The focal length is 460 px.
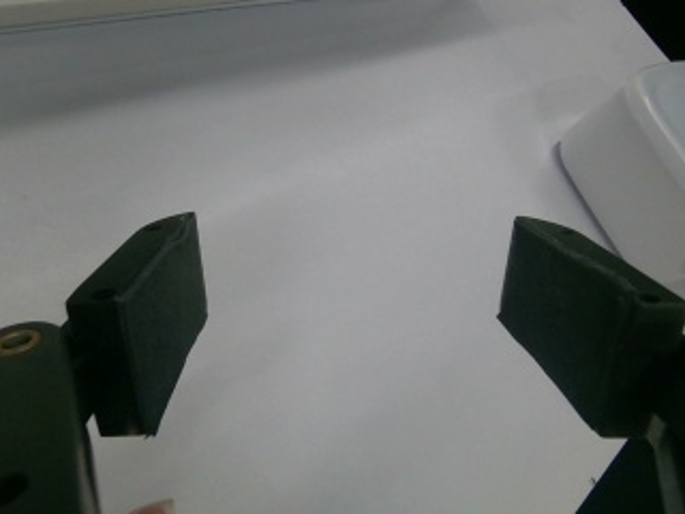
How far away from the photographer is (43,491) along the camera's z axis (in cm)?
4.6

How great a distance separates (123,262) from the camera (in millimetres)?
81

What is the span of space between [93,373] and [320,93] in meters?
0.202

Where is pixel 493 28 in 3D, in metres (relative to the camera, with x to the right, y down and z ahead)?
(0.112, -0.170, 0.349)

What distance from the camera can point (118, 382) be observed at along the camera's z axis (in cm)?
7.3

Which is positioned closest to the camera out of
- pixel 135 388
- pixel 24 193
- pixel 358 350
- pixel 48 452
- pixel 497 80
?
pixel 48 452

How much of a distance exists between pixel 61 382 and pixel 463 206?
0.226 metres

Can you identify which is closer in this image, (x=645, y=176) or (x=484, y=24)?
(x=645, y=176)

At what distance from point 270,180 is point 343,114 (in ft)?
0.211

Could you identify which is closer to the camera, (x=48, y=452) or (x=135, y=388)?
(x=48, y=452)

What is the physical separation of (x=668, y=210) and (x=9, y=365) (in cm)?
31.1

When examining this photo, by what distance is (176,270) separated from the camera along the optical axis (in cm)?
9.1

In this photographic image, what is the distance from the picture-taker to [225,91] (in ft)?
0.711

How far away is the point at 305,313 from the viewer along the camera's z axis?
0.188m

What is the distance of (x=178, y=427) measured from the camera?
0.150 metres

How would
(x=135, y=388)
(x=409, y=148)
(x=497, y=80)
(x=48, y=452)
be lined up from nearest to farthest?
(x=48, y=452) → (x=135, y=388) → (x=409, y=148) → (x=497, y=80)

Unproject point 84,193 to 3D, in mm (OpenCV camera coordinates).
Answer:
(-96, -24, 168)

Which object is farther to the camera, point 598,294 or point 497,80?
point 497,80

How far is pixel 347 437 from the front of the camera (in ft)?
0.575

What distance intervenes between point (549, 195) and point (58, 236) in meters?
0.269

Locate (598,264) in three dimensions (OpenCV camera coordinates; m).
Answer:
(0.045, 0.001, 0.084)

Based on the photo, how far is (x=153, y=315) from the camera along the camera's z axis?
3.14 inches

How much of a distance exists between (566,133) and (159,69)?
0.270 meters
